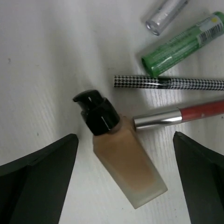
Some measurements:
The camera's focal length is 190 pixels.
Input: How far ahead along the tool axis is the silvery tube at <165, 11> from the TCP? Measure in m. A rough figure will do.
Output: Approx. 0.06 m
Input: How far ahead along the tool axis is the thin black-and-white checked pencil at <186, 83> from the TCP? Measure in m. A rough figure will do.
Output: Approx. 0.04 m
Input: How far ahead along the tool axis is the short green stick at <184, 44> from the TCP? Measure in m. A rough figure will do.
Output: Approx. 0.04 m
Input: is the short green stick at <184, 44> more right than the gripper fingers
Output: Yes
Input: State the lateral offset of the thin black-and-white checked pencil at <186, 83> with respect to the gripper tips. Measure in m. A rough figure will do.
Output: 0.05 m right
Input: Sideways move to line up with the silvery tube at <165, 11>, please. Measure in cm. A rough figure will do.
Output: 3 cm right
